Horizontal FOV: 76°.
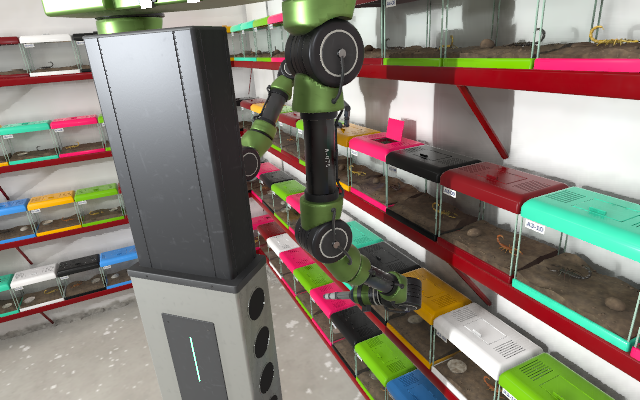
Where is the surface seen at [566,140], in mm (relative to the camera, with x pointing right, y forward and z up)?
(502, 834, 121)

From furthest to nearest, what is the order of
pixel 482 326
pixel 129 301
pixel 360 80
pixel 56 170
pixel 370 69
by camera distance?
1. pixel 129 301
2. pixel 56 170
3. pixel 360 80
4. pixel 370 69
5. pixel 482 326

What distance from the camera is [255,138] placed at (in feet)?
3.944

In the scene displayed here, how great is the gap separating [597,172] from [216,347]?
2.662 ft

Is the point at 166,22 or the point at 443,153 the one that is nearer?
the point at 443,153

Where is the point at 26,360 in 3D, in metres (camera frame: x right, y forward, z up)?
(-1.645, 2.293, -0.900)

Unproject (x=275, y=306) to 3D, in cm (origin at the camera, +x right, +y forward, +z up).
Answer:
(-28.5, 261.8, -68.2)

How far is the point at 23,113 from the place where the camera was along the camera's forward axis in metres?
2.199

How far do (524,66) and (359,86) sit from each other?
86.7 cm

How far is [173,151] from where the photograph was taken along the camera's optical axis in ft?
2.238

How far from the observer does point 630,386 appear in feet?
2.688

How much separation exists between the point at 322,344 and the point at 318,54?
1.870 meters

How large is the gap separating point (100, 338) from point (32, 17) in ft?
5.898

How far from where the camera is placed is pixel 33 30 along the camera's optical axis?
2113 mm

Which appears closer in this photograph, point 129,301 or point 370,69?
point 370,69

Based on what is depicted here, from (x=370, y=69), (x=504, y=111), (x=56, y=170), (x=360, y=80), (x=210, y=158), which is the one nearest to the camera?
(x=210, y=158)

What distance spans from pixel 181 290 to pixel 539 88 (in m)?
0.726

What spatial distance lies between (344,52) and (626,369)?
27.20 inches

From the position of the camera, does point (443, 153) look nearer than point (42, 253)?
Yes

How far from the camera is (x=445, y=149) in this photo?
1167 mm

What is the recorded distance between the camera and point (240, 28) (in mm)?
2167

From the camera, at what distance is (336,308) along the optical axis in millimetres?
1864

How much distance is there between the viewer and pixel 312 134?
79.9 cm
